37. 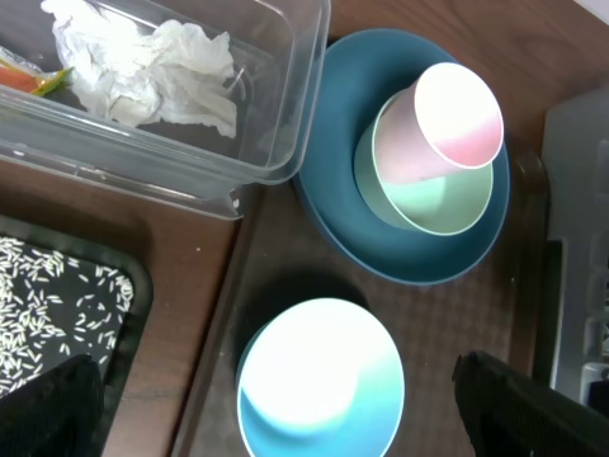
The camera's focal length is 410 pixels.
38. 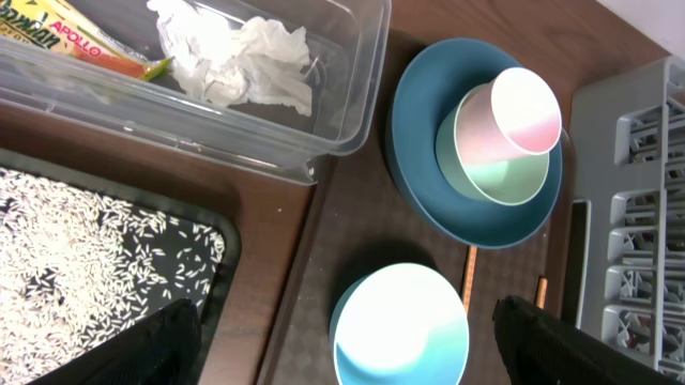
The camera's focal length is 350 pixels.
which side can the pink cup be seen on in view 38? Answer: Right.
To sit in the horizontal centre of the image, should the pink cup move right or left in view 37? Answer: Left.
